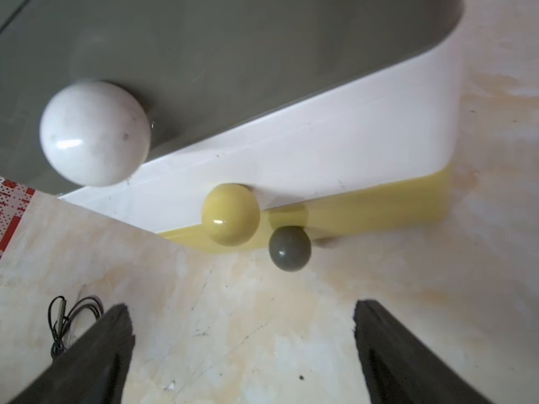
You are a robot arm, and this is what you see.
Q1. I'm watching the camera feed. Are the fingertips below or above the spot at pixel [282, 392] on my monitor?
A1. above

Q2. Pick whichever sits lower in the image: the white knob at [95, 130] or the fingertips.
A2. the fingertips

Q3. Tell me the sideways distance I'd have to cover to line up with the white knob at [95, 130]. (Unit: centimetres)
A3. 3.9cm left

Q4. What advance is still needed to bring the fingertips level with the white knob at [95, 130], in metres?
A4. 0.006m

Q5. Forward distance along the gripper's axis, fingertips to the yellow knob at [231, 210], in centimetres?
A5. 4.0cm

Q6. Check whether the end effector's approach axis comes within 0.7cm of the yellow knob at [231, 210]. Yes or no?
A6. no

